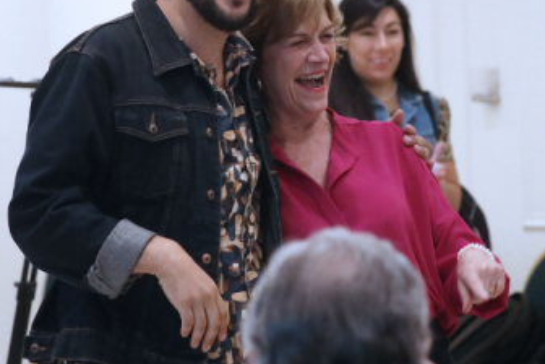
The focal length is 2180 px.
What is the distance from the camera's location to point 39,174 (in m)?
3.60

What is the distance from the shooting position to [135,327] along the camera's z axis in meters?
3.80

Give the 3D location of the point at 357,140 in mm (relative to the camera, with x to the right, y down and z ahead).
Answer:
(174, -85, 4446)

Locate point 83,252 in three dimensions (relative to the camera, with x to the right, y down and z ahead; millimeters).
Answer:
(-308, 115, 3563)

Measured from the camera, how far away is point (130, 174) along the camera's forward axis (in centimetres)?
382

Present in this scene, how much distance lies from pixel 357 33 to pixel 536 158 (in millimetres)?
1944

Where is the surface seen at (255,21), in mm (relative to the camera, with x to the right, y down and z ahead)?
(-34, -315, 4296)

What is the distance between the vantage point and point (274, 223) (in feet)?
13.3

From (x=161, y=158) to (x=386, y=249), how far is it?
134 centimetres

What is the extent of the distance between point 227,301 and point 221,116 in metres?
0.36

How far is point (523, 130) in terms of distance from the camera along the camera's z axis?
885 centimetres

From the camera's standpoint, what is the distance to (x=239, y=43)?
13.7ft

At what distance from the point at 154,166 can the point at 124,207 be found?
0.29ft

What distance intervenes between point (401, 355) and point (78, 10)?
289 inches

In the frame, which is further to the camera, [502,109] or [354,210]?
[502,109]

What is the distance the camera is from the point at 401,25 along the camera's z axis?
23.6 feet

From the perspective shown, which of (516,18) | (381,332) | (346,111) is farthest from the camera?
(516,18)

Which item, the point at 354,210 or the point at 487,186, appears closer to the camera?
the point at 354,210

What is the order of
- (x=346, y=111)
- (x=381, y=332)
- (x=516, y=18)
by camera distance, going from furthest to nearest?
(x=516, y=18), (x=346, y=111), (x=381, y=332)

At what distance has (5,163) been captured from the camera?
940cm

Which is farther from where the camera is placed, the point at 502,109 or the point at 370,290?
the point at 502,109

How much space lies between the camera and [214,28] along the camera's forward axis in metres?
4.02

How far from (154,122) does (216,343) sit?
404 millimetres
